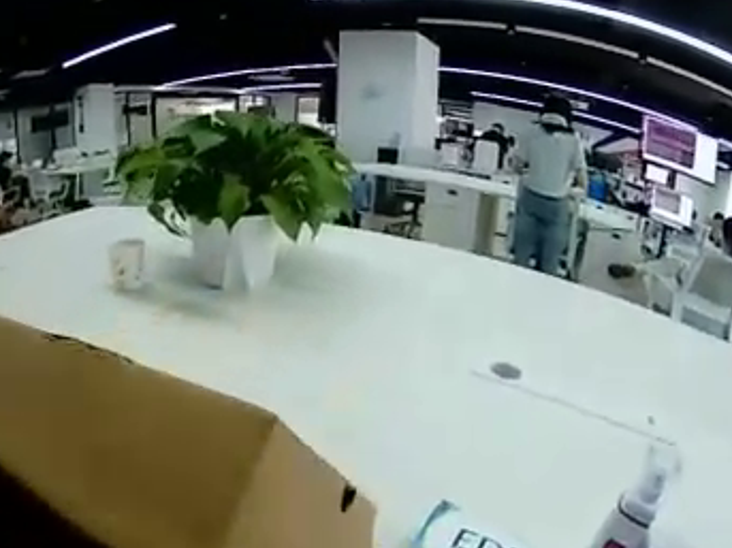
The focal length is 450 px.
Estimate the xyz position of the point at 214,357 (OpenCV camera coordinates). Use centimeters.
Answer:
(-17.9, 9.7, 50.7)

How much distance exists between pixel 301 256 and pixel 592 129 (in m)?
6.38

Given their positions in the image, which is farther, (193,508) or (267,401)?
(267,401)

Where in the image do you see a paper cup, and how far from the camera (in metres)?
[129,265], 0.694 metres

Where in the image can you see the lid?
(105,429)

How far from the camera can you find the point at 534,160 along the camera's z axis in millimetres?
2643

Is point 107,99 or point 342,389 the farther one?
point 107,99

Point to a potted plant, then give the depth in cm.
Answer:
(244, 186), 60.8 cm

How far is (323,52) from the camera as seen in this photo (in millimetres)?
5618

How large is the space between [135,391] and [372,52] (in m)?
5.83

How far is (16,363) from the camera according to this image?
98 mm

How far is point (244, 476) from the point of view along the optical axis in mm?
74

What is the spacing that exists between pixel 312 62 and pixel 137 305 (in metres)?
5.86

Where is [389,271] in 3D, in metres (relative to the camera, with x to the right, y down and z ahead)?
(0.047, -0.005, 0.904)

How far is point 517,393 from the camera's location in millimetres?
504

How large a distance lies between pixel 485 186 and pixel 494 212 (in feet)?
0.97

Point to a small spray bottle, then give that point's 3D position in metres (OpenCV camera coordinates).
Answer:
(626, 527), at (0.177, 0.143, 0.220)

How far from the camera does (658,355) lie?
693 millimetres

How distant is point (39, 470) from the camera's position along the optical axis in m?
0.07

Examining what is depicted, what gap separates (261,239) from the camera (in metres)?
0.73

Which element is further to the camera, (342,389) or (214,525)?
(342,389)
